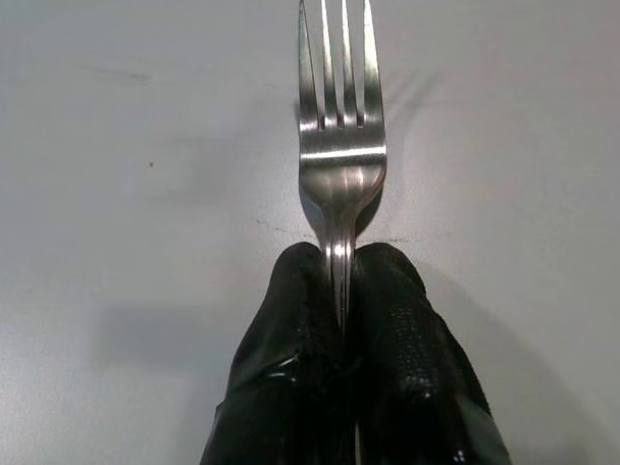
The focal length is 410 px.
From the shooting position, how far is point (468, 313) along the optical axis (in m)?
0.098

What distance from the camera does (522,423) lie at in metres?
0.089

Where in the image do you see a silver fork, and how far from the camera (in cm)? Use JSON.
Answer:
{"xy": [340, 123], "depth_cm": 11.7}

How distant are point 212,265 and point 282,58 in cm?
7.3

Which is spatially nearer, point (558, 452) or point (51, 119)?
point (558, 452)

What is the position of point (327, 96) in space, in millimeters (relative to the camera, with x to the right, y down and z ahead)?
(5, -40, 120)

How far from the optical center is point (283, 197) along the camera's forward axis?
113mm

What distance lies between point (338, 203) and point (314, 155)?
0.63 inches

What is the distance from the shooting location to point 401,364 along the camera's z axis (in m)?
0.063

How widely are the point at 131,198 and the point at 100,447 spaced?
6.3cm

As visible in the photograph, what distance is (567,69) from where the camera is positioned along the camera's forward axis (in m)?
0.131

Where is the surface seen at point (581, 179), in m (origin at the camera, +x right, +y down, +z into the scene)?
(0.075, -0.015, 0.114)

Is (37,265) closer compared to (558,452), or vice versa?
(558,452)

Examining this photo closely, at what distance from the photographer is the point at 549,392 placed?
0.298ft

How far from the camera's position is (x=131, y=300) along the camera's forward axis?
0.104 metres

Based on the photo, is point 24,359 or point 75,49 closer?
point 24,359

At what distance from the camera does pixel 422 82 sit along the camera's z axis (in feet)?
0.421

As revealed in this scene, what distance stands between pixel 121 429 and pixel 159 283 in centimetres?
3.4
